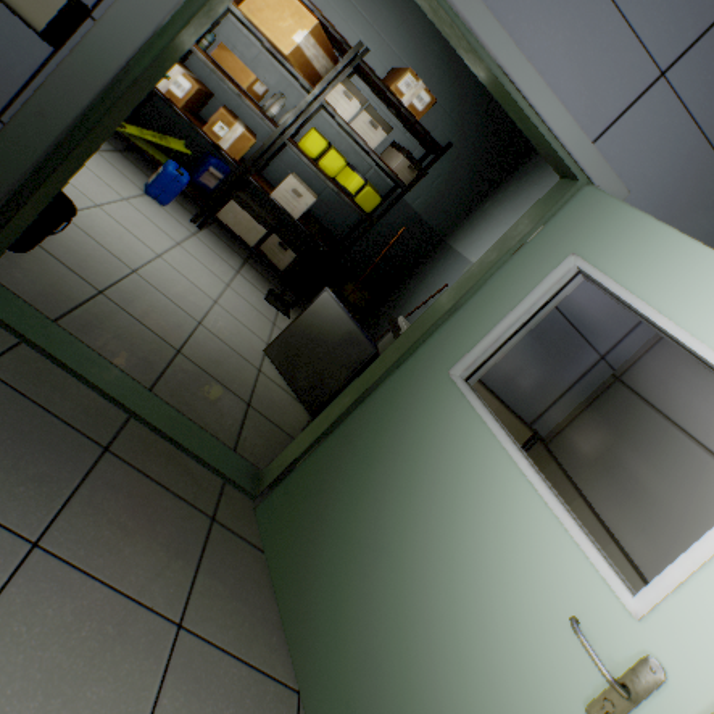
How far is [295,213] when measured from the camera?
4.90 meters

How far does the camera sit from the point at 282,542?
7.41ft

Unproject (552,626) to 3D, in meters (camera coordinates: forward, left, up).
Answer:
(1.46, -0.55, -0.74)

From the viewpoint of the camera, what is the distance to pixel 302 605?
6.76 feet

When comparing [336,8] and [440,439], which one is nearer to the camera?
[440,439]

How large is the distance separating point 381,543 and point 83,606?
905 millimetres

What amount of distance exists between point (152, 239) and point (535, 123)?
299cm

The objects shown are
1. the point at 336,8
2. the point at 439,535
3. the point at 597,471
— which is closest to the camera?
the point at 439,535

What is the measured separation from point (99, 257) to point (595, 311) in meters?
2.77

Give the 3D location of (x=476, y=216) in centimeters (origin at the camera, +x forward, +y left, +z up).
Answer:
(549, -134, 157)

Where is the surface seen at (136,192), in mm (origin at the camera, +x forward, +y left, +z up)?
(4430, 1819, 1400)

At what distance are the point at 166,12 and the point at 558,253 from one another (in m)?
1.66

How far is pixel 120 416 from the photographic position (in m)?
2.31

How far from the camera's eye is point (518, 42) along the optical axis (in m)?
1.84

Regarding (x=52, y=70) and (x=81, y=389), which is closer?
(x=52, y=70)

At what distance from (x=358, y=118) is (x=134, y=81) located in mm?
3389

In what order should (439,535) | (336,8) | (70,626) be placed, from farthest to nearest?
(336,8)
(439,535)
(70,626)

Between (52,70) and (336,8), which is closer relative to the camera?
(52,70)

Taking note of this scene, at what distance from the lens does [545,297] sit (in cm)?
190

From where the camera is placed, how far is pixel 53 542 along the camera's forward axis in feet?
5.61

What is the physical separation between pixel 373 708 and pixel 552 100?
2230 millimetres

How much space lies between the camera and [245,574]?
2182 mm

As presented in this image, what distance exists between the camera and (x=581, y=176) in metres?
2.04
